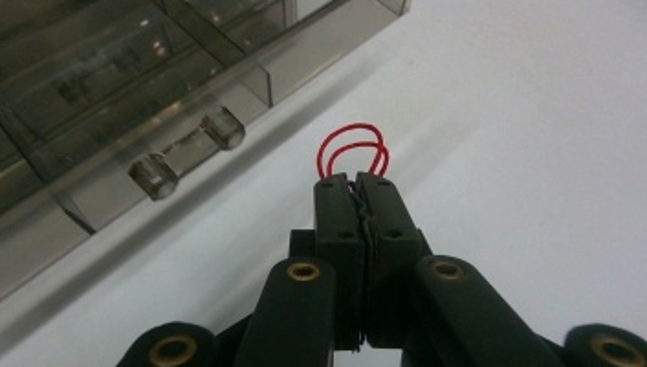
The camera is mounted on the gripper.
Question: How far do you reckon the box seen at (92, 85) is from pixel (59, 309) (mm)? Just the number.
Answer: 100

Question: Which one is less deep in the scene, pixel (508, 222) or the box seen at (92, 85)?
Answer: box seen at (92, 85)

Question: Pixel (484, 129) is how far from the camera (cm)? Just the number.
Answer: 22.8

